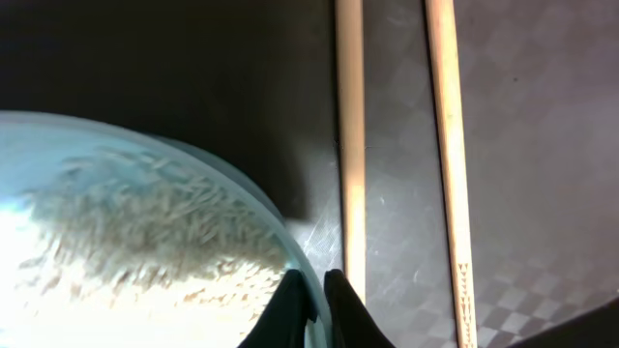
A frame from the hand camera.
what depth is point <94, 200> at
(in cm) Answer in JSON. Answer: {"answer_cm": 9.1}
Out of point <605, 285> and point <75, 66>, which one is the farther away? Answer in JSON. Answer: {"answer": "point <605, 285>"}
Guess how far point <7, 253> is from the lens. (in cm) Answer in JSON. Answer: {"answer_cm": 9.4}
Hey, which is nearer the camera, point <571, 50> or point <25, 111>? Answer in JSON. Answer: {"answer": "point <25, 111>"}
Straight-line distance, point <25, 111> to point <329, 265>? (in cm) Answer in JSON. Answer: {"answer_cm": 10.8}
